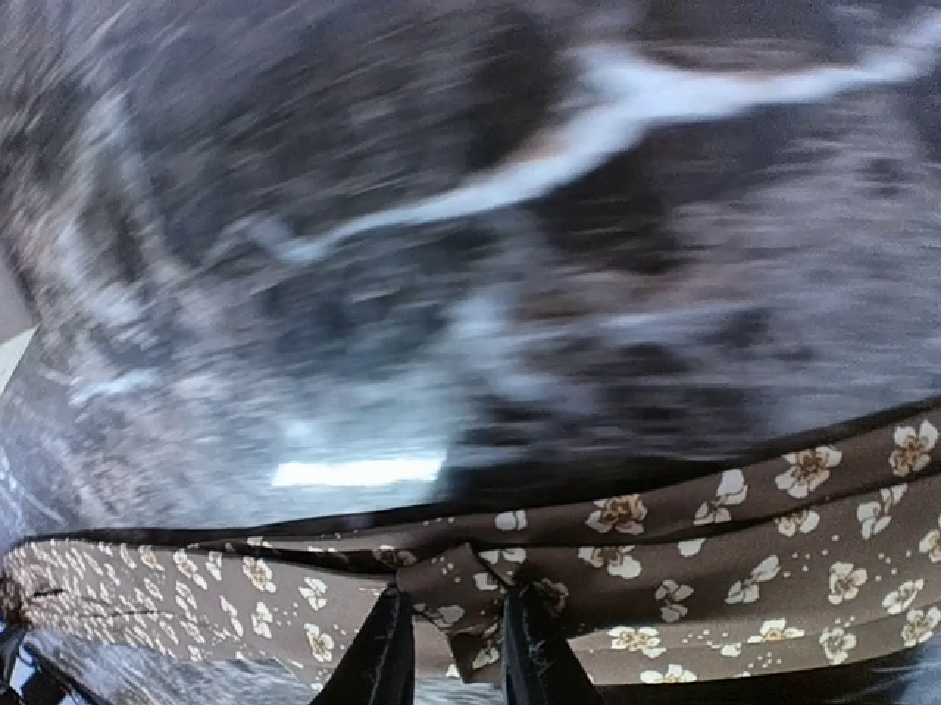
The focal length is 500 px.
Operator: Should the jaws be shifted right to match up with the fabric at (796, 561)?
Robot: yes
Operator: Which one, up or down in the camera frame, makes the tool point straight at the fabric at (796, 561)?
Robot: up
